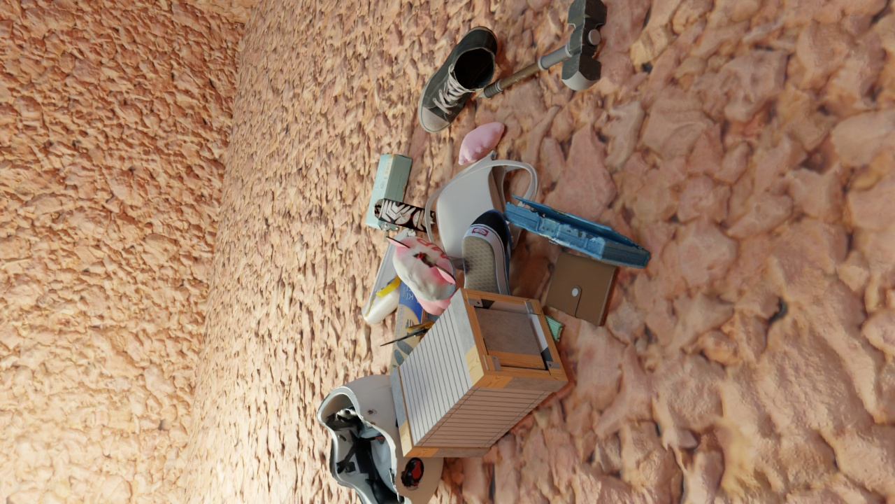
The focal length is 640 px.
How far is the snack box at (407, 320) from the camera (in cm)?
124.2
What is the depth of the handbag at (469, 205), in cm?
111.0
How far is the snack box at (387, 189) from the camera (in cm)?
148.6
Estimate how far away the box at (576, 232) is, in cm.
91.1
